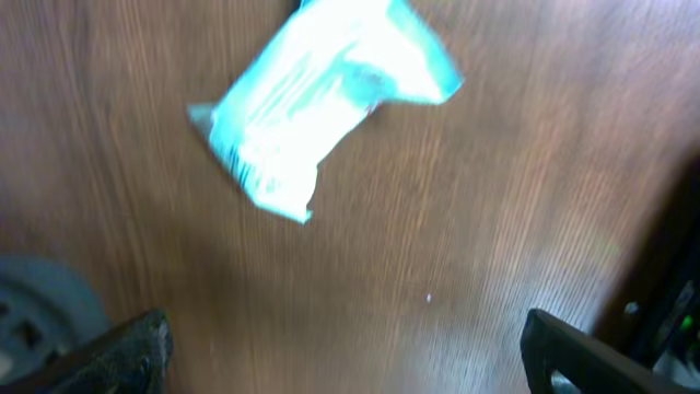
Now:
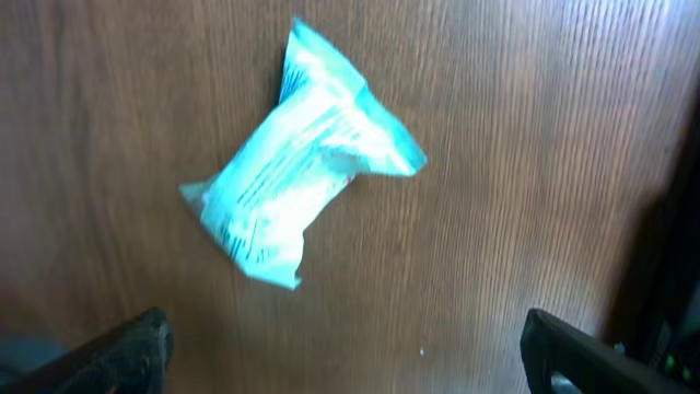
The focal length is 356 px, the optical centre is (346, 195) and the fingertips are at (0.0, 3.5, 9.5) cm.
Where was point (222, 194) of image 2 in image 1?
[233, 111]
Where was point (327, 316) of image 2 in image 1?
[335, 255]
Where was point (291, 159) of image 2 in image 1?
[310, 75]
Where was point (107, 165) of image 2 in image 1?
[109, 78]
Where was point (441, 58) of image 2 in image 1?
out of view
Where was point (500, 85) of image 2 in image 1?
[549, 9]
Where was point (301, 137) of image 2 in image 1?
[323, 48]
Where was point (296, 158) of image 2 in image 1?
[316, 75]
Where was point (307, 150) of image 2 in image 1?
[329, 66]
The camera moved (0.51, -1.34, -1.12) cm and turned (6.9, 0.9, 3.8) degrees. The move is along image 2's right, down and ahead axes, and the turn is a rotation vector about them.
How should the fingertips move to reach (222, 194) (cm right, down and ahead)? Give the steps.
Match in image 1: (233, 111)
Lens distortion: small
Without the rotation = (233, 111) rotated by (-6.9, -0.9, -3.8) degrees = (225, 163)
Shift in y = 163 - 194 = -31 px
Pixels from centre = 163 - 195 = -32 px
Depth = (focal length * move down - pixels from centre * move ahead) / shift = (356 * (-1.34) - (-32) * (-1.12)) / (-31) = (-477.04 - 35.84) / (-31) = -512.88 / (-31) = 16.5 cm
Right of the camera = (x - centre x) * depth / focal length = (222 - 346) * 16.5 / 356 = -5.7 cm
Down from the camera = (y - centre y) * depth / focal length = (194 - 195) * 16.5 / 356 = 0.0 cm
Offset = (right, down, depth) - fingertips = (-5.7, 0.0, 16.5) - (0.0, 3.5, 9.5) = (-5.7, -3.5, 7.0) cm
Between the fingers? no
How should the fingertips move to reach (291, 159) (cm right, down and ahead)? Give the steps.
Match in image 1: (310, 75)
Lens distortion: small
Without the rotation = (310, 75) rotated by (-6.9, -0.9, -3.8) degrees = (299, 124)
Shift in y = 124 - 159 = -35 px
Pixels from centre = 124 - 195 = -71 px
Depth = (focal length * move down - pixels from centre * move ahead) / shift = (356 * (-1.34) - (-71) * (-1.12)) / (-35) = (-477.04 - 79.52) / (-35) = -556.56 / (-35) = 15.9 cm
Right of the camera = (x - centre x) * depth / focal length = (291 - 346) * 15.9 / 356 = -2.5 cm
Down from the camera = (y - centre y) * depth / focal length = (159 - 195) * 15.9 / 356 = -1.6 cm
Offset = (right, down, depth) - fingertips = (-2.5, -1.6, 15.9) - (0.0, 3.5, 9.5) = (-2.5, -5.1, 6.4) cm
Between the fingers? no
